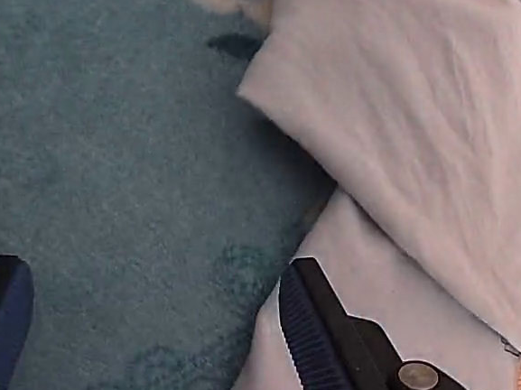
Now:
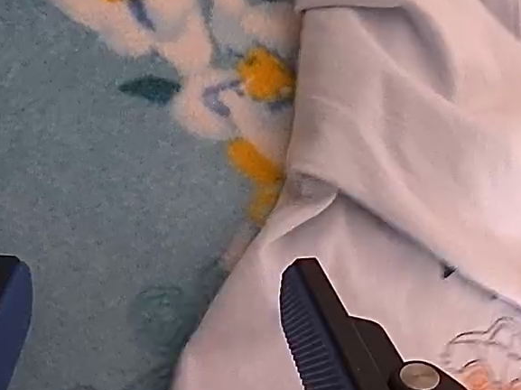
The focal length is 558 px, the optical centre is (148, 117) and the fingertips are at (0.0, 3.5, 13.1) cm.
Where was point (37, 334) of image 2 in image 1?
[118, 289]
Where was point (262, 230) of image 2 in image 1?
[336, 194]
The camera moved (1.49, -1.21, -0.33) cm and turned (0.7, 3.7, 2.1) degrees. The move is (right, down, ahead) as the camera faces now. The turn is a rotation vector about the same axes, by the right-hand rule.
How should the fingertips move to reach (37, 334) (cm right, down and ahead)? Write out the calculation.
In image 1: (118, 289)
Lens distortion: too large to triangulate
Estimated depth: about 14.2 cm
Right of the camera: about -3.0 cm
Down from the camera: about 5.9 cm
From the fingertips = (right, down, depth) - fingertips = (-3.0, 5.9, 14.2) - (0.0, 3.5, 13.1) = (-3.0, 2.4, 1.1) cm
Between the fingers? no
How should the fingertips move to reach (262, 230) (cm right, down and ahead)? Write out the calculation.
In image 1: (336, 194)
Lens distortion: too large to triangulate
Estimated depth: about 17.3 cm
Right of the camera = (x - centre x) * depth / focal length = (262 - 148) * 17.3 / 558 = 3.5 cm
Down from the camera = (y - centre y) * depth / focal length = (230 - 117) * 17.3 / 558 = 3.5 cm
From the fingertips = (right, down, depth) - fingertips = (3.5, 3.5, 17.3) - (0.0, 3.5, 13.1) = (3.5, 0.0, 4.2) cm
Between the fingers? no
